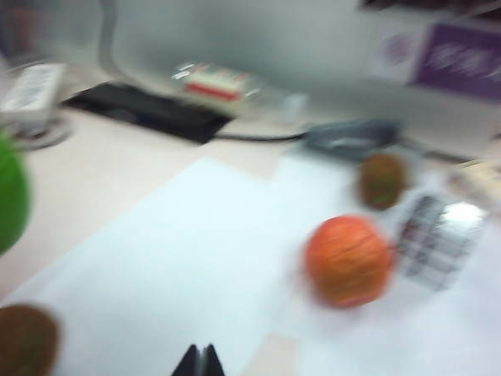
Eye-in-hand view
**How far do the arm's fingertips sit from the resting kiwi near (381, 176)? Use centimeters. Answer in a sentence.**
From the fingertips, the distance to the resting kiwi near (381, 176) comes to 37.4 cm.

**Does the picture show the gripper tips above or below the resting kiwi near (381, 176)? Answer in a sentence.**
The gripper tips appear below the resting kiwi near (381, 176) in the picture.

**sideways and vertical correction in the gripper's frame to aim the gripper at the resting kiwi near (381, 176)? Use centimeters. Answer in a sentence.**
It's 16.3 cm right and 11.7 cm down in the gripper's frame.

